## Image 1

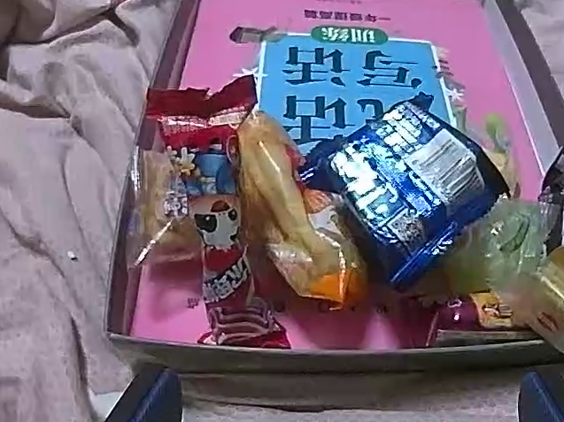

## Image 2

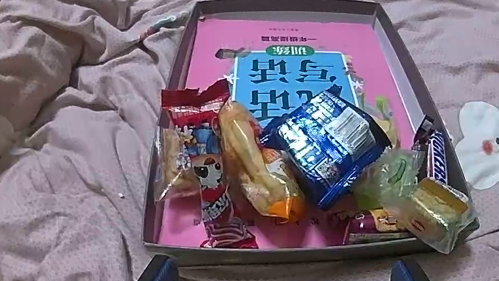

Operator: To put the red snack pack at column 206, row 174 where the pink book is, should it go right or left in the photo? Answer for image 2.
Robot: Right.
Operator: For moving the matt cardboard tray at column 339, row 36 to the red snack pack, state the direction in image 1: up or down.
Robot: Down.
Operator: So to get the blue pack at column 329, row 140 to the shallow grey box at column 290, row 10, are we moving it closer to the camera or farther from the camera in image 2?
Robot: Farther.
